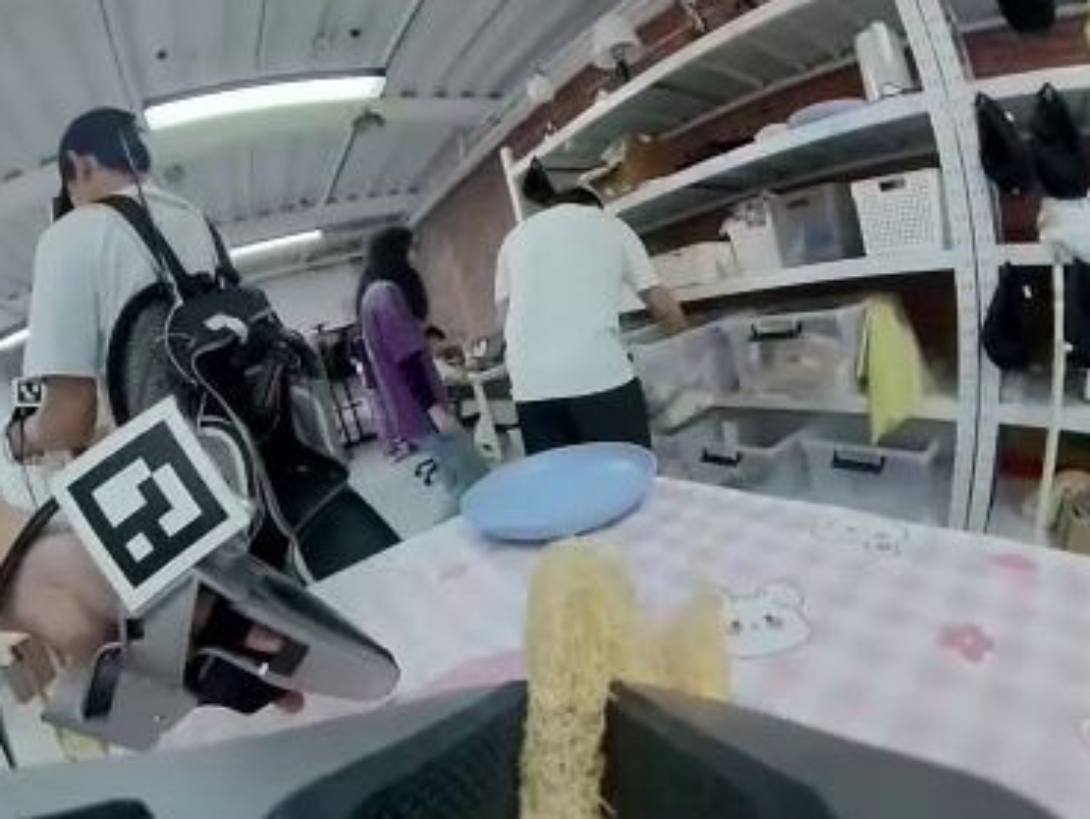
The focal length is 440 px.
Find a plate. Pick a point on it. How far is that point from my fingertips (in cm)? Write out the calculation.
Where the fingertips would meet: at (540, 675), depth ≈ 10.7 cm
Plate: at (561, 493), depth ≈ 58.8 cm
Ahead = object depth − fingertip depth = 58.8 − 10.7 = 48.1 cm
Right of the fingertips ≈ -0.2 cm
Down from the fingertips ≈ -1.8 cm
Straight-line distance = √(ahead² + right² + down²) = √(48.1² + (-0.2)² + (-1.8)²) = 48.1 cm
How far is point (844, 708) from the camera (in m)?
0.204
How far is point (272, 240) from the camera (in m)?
3.526
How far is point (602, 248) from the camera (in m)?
1.250
